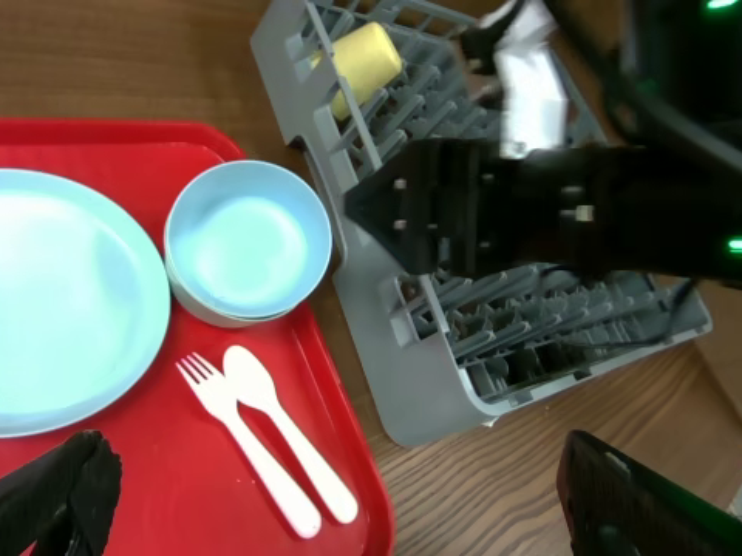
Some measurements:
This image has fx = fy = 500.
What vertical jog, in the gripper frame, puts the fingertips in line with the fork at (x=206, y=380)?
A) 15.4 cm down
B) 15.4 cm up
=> A) 15.4 cm down
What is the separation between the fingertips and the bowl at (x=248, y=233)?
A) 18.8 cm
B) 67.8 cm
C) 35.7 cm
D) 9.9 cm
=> C) 35.7 cm
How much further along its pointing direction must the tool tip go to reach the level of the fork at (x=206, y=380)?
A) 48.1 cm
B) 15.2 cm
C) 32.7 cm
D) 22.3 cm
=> D) 22.3 cm
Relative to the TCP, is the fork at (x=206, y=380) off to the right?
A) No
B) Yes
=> A) No
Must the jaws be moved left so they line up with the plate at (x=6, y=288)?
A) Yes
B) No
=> A) Yes
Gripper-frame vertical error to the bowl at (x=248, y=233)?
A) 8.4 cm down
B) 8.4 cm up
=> A) 8.4 cm down
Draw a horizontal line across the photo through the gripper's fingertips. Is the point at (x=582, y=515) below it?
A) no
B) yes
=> B) yes
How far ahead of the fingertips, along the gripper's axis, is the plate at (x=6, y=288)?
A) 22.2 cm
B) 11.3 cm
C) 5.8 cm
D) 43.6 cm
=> A) 22.2 cm
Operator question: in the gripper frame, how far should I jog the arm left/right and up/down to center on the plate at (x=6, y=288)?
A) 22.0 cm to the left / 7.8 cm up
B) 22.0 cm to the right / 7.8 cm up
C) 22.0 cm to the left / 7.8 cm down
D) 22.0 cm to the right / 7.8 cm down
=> C) 22.0 cm to the left / 7.8 cm down
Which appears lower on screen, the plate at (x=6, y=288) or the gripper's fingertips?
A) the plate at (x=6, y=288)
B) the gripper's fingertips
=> B) the gripper's fingertips
